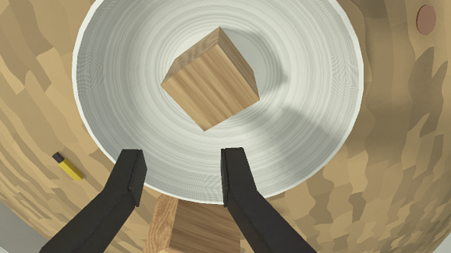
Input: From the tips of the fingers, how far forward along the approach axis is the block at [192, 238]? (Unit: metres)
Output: Still 0.007 m.
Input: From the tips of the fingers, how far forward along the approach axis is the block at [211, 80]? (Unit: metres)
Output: Still 0.023 m.
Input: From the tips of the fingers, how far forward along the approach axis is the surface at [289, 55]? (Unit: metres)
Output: Still 0.050 m.
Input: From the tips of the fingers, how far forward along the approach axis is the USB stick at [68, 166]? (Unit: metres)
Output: Still 0.079 m.
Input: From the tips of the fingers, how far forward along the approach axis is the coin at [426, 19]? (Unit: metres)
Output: Still 0.044 m.
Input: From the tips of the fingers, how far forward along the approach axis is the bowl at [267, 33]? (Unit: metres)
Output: Still 0.055 m.
